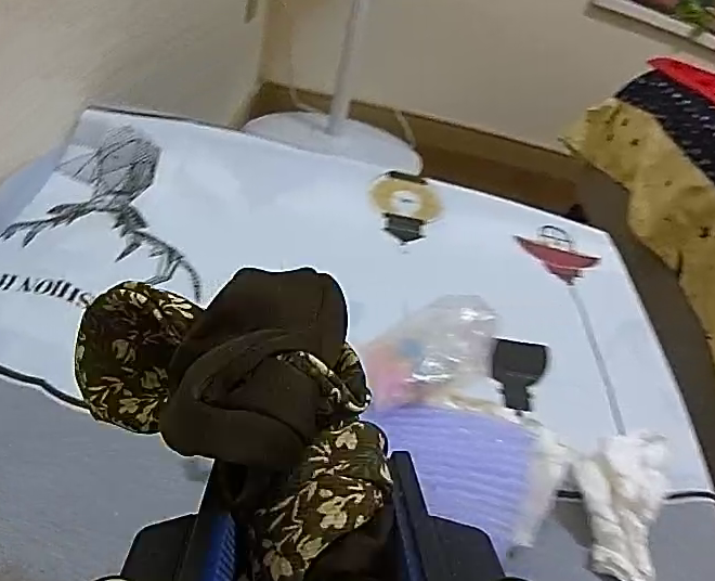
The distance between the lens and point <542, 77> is 153.7cm.
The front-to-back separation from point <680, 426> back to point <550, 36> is 109.8cm.
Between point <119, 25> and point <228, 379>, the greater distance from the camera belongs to point <119, 25>.
